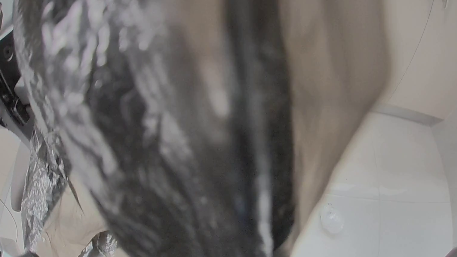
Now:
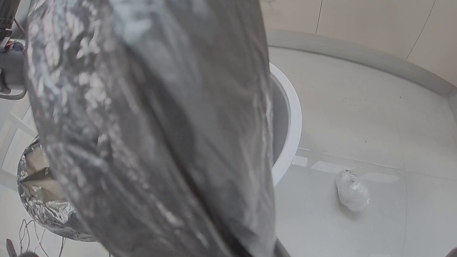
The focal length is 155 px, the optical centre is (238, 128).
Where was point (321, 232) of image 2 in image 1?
[307, 248]
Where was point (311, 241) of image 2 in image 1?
[301, 255]
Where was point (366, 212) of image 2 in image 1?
[343, 234]
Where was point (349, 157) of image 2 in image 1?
[330, 193]
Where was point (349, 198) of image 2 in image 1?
[326, 225]
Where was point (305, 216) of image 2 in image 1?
[296, 238]
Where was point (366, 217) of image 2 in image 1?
[343, 237]
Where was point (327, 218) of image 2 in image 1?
[312, 238]
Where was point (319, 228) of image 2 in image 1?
[306, 245]
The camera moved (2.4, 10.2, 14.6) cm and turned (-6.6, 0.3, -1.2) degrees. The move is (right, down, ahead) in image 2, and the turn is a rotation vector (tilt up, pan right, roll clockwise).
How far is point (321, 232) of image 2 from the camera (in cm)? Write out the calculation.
In image 1: (307, 248)
Lens distortion: too large to triangulate
Estimated depth ≈ 27.7 cm
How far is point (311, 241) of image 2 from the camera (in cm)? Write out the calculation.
In image 1: (301, 255)
Lens distortion: too large to triangulate
Estimated depth ≈ 27.0 cm
